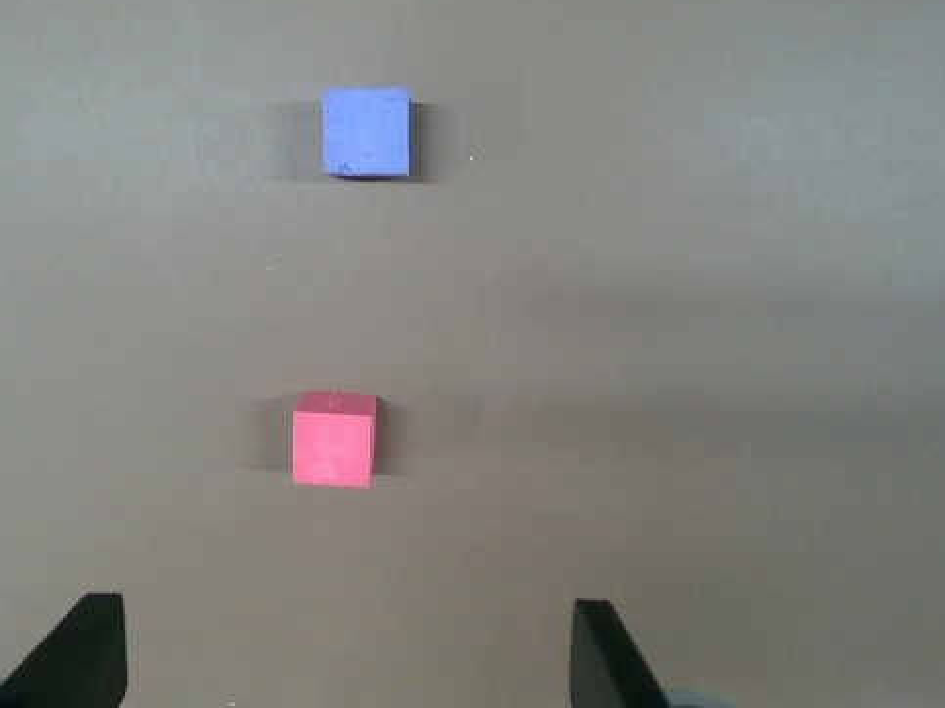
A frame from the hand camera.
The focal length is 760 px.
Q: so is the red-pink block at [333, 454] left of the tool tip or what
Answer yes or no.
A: Yes
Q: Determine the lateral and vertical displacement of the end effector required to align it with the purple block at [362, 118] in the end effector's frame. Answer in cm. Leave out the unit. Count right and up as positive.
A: -1.5, 19.8
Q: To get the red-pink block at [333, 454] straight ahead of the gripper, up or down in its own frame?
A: down
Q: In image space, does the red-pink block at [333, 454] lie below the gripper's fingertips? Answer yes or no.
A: No
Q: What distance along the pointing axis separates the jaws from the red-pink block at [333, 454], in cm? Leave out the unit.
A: 41.8
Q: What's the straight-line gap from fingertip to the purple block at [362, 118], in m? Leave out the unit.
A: 0.438
